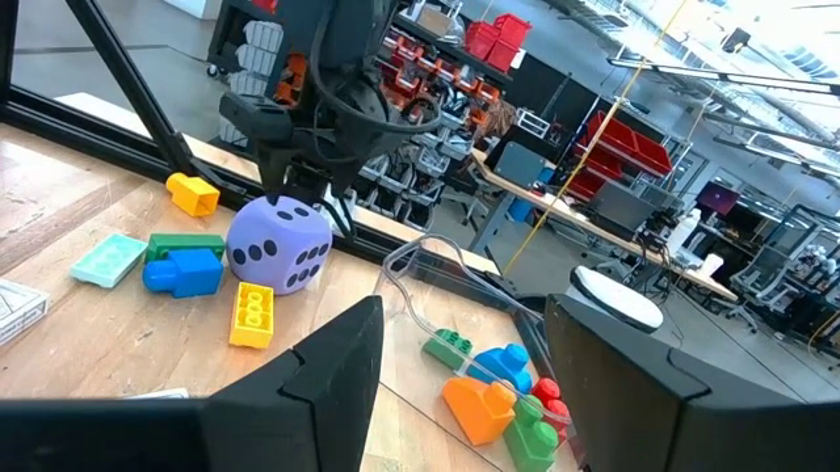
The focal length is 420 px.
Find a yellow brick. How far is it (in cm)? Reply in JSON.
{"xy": [252, 323], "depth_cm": 36.3}
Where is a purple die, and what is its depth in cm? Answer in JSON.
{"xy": [278, 243], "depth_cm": 41.3}
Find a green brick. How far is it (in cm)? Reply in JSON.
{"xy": [173, 241], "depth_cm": 39.1}
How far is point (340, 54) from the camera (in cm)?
29.4
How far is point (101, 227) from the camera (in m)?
0.41
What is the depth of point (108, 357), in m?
0.30
